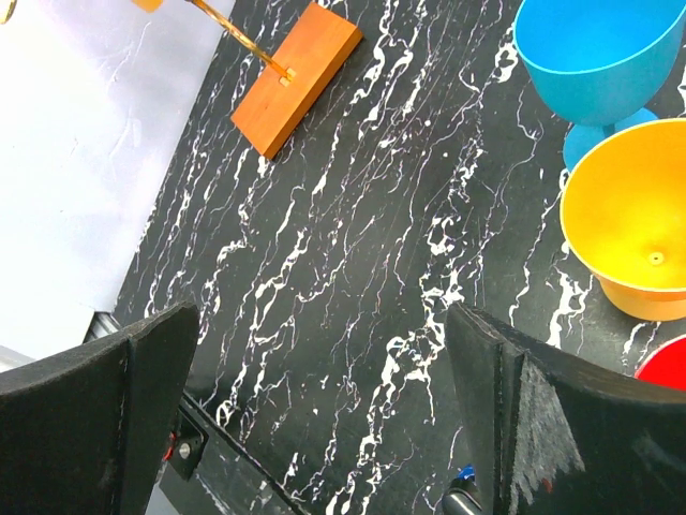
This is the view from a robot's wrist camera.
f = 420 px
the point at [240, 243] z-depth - 61.3 centimeters.
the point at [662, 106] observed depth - 34.3 centimeters.
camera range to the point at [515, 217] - 39.3 centimeters.
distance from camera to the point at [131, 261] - 81.1 centimeters.
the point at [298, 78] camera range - 58.7 centimeters.
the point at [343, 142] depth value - 54.0 centimeters.
